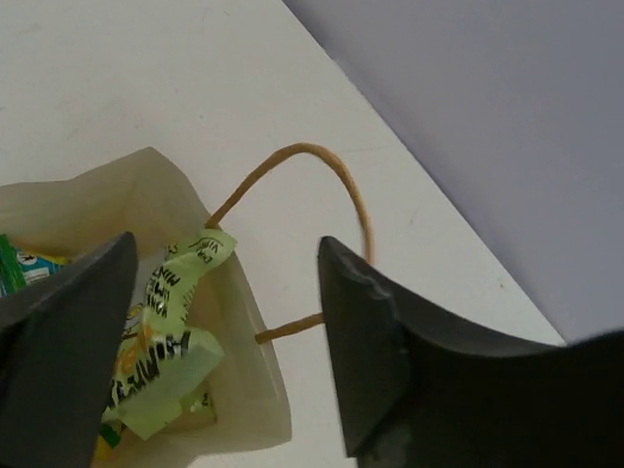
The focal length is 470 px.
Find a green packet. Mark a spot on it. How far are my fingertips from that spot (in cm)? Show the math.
Where the fingertips would meet: pixel (225, 247), depth ≈ 14.9 cm
Green packet: pixel (169, 357), depth ≈ 20.6 cm
Ahead = object depth - fingertip depth = 20.6 - 14.9 = 5.7 cm
Right of the fingertips ≈ -2.7 cm
Down from the fingertips ≈ 5.5 cm
Total distance = √(ahead² + right² + down²) = √(5.7² + (-2.7)² + 5.5²) = 8.4 cm
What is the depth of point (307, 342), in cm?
43.3
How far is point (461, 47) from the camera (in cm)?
46.2
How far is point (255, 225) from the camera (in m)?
0.458
